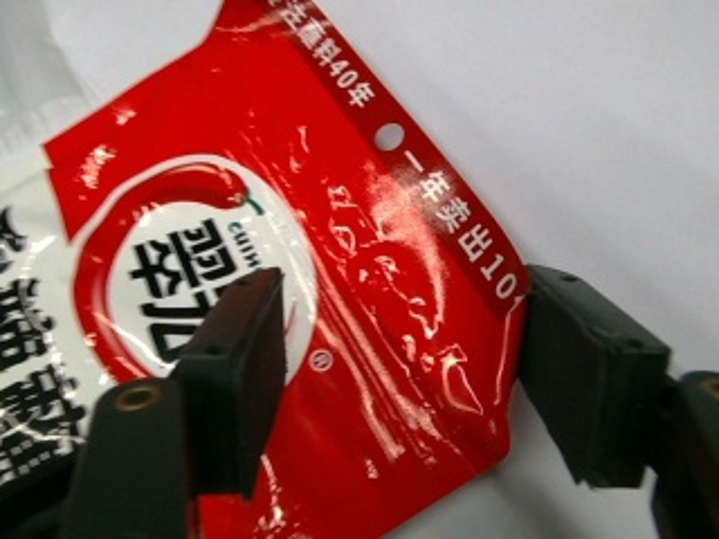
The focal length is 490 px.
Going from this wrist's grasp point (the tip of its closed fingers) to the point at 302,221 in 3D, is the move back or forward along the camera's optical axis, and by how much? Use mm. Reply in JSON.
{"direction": "forward", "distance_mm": 20}

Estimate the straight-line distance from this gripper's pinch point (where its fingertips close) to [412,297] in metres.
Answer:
0.007

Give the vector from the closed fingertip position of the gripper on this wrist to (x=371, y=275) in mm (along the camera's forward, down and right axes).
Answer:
(10, -5, -6)

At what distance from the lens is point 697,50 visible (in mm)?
144

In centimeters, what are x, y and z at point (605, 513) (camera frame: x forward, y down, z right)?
(10.2, 5.1, 5.2)

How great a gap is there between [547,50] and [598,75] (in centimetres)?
1.8

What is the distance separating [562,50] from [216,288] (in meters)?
0.13

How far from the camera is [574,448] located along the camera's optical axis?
77mm

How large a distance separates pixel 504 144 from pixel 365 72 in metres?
0.05

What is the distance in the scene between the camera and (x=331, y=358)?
0.12 m

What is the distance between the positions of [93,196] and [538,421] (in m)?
0.14

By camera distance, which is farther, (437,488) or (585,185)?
(585,185)

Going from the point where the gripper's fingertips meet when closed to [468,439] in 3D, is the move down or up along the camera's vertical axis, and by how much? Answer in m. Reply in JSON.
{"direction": "down", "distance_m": 0.030}

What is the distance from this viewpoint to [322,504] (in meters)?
0.10

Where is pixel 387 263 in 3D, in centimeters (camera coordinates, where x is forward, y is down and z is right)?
(12.3, -0.1, 0.7)

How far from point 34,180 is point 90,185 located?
0.071 feet

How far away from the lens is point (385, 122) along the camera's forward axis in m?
0.14

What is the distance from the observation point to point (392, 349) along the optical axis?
115 millimetres

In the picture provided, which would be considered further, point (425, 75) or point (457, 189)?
point (425, 75)

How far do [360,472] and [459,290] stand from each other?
0.154ft

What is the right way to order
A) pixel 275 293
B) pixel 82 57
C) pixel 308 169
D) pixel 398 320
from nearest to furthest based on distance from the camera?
pixel 275 293
pixel 398 320
pixel 308 169
pixel 82 57

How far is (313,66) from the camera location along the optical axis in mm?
147

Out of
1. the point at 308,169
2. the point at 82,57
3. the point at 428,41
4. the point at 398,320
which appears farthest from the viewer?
the point at 82,57

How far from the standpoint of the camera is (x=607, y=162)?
13.4 cm

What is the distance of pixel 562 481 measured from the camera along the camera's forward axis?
105 mm

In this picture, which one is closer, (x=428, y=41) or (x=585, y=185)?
(x=585, y=185)

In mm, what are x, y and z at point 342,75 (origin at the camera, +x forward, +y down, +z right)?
(144, -57, -5)
